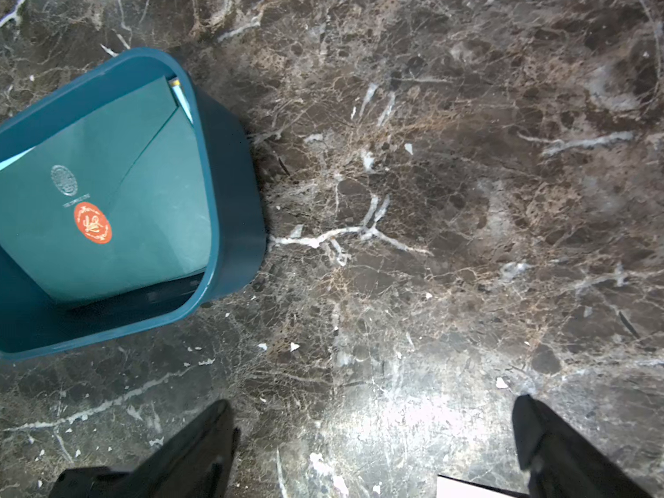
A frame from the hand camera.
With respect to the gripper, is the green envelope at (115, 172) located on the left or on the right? Left.
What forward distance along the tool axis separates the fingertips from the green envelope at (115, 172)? Approximately 13.0 cm.
